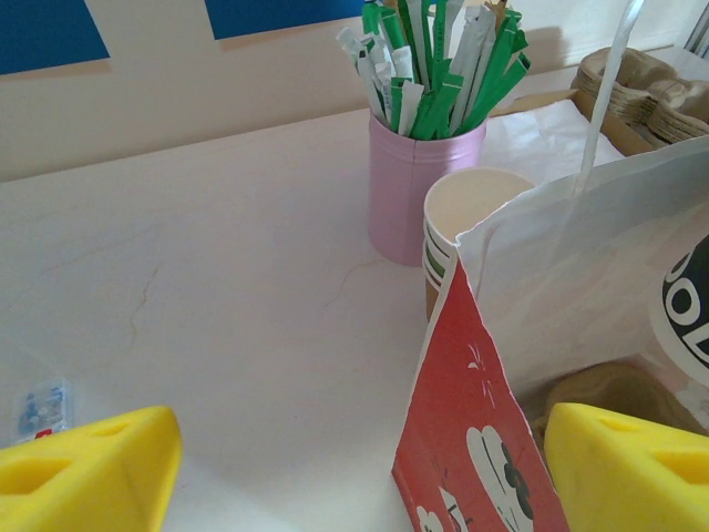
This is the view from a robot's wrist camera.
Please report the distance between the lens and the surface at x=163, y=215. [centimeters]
52.2cm
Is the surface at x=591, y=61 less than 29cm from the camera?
no
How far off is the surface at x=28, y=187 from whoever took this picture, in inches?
22.1in
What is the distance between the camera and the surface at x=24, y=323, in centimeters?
42.9cm
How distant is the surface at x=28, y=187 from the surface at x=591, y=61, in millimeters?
759mm
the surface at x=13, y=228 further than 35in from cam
no
